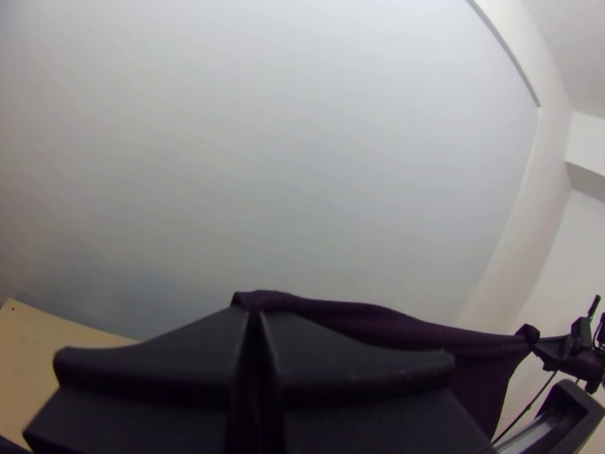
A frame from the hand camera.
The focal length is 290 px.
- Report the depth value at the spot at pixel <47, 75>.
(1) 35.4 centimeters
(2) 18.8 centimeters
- 1
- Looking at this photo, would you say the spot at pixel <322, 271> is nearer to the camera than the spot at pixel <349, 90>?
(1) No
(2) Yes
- 1
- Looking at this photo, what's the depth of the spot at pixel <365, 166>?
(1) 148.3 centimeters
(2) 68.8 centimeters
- 2
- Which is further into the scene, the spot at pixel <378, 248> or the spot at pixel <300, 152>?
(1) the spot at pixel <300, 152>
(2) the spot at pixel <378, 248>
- 2
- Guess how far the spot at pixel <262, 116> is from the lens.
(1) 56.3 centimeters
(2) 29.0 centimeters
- 1
